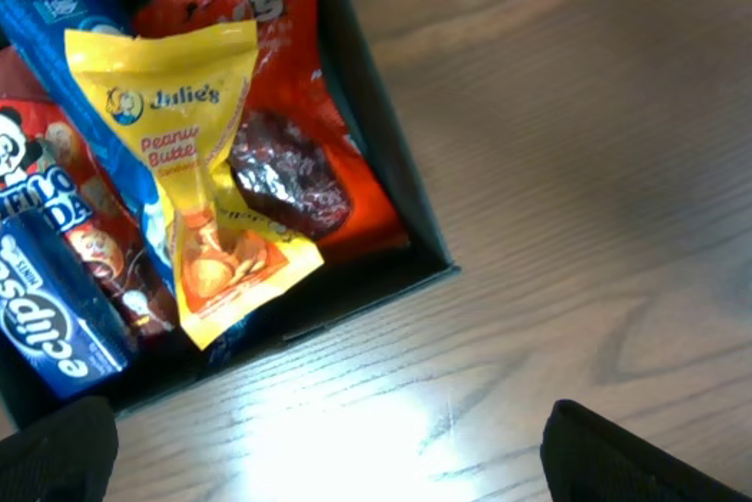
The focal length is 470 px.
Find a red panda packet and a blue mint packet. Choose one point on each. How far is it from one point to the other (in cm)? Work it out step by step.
Red panda packet: pixel (7, 158), depth ≈ 19.5 cm
Blue mint packet: pixel (45, 310), depth ≈ 19.0 cm
Difference across the image ≈ 6.6 cm
Depth difference = 19.5 - 19.0 = 0.5 cm
Distance = √(difference across the image² + depth difference²) = √(6.6² + 0.5²) = 6.6 cm
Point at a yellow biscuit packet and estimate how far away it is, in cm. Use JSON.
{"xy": [208, 171], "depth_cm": 17.7}
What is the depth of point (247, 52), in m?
0.169
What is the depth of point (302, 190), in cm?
21.9
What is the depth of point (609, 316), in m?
0.284
